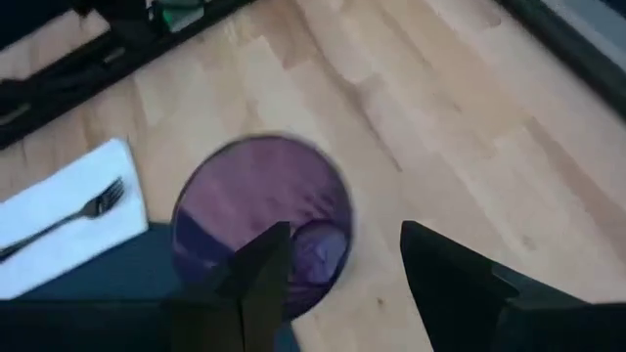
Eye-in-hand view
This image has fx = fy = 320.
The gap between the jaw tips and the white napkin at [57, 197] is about 0.422 meters.
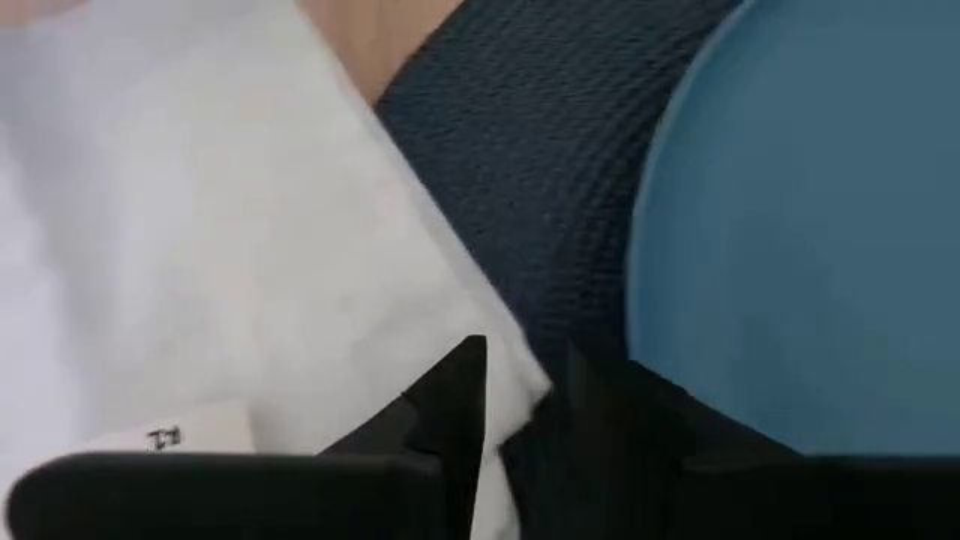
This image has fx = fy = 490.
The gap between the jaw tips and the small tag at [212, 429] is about 0.085 meters.
